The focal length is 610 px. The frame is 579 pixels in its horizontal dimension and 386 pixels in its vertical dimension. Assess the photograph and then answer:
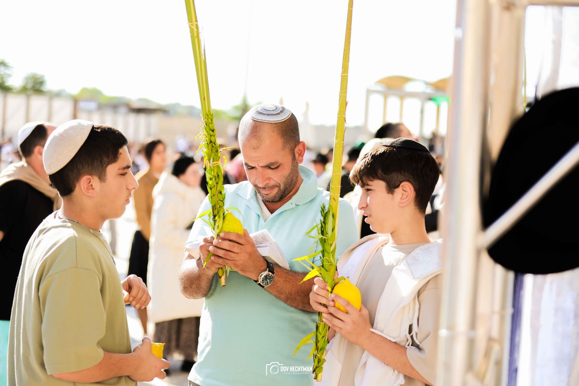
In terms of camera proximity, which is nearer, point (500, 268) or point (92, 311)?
point (500, 268)

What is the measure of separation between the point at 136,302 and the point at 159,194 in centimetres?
330

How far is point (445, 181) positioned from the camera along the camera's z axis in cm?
132

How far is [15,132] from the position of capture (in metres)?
25.3

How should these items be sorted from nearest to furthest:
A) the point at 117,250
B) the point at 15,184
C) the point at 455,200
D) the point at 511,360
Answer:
the point at 455,200, the point at 511,360, the point at 15,184, the point at 117,250

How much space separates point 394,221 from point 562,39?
0.88m

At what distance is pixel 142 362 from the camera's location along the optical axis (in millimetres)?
2098

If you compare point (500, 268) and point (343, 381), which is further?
point (343, 381)

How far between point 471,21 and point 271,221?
1.38m

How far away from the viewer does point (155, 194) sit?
5.83 m

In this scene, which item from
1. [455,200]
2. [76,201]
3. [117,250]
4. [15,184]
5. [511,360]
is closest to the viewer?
[455,200]

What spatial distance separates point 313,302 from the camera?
6.93 ft

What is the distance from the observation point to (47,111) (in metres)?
22.8

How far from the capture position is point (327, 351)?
2301mm

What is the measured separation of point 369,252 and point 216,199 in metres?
0.62

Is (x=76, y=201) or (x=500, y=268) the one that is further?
(x=76, y=201)

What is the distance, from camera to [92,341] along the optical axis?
1897mm

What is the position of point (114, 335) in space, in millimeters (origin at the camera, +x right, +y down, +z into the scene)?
(-600, 486, 2076)

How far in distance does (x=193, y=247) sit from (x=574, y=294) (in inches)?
53.4

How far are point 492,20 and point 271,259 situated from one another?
1.23m

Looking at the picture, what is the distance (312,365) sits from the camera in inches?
93.7

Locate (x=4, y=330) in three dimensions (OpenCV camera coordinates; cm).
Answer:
(-169, 82, 359)

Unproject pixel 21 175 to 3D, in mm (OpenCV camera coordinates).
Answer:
(-1651, -109, 3744)
